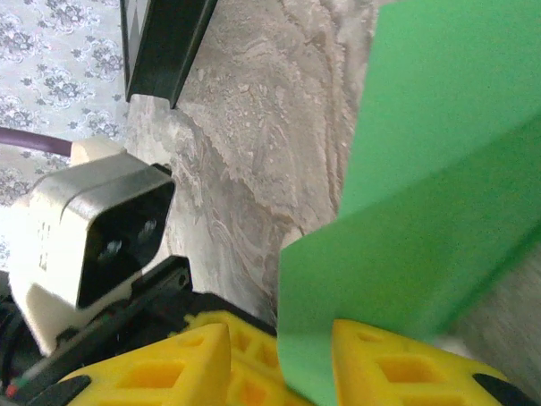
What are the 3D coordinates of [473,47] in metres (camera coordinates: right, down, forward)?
(0.050, -0.038, 0.085)

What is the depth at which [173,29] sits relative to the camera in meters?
0.267

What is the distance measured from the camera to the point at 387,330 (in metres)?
0.090

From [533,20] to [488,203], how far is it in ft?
0.133

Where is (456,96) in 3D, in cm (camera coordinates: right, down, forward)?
(4.8, -2.7, 8.8)

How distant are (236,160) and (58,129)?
20.14 inches

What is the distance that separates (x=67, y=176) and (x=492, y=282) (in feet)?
0.395

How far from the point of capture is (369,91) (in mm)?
113

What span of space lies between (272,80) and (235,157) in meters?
0.055

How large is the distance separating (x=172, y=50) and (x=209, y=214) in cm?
14.0

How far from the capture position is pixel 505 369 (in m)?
0.082

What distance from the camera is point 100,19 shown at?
568 millimetres

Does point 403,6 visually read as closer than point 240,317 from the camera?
Yes

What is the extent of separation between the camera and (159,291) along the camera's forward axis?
0.527 feet

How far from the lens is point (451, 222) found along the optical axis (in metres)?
0.083

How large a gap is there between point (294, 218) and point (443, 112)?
0.271 ft

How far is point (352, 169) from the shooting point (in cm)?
12.1

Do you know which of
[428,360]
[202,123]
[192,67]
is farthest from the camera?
[192,67]

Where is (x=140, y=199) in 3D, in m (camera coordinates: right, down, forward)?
(-0.042, -0.001, 0.114)

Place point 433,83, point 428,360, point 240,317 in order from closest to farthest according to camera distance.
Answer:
point 428,360
point 433,83
point 240,317

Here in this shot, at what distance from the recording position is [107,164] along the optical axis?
11.8 cm

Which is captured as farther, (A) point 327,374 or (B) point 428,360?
(A) point 327,374

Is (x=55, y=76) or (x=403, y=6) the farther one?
(x=55, y=76)
